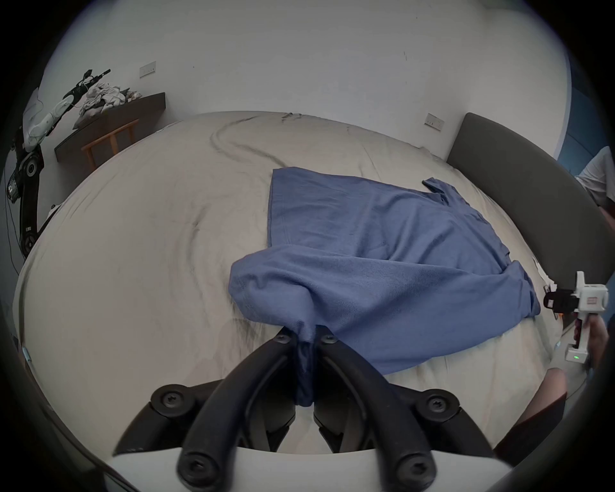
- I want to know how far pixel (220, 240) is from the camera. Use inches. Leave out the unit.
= 8.6
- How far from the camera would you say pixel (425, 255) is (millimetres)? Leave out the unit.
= 251
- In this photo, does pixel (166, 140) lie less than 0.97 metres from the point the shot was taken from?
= yes
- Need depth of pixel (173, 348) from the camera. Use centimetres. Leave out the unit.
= 12.3
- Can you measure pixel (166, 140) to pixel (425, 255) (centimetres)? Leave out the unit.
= 88.5
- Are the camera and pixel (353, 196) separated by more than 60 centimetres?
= no
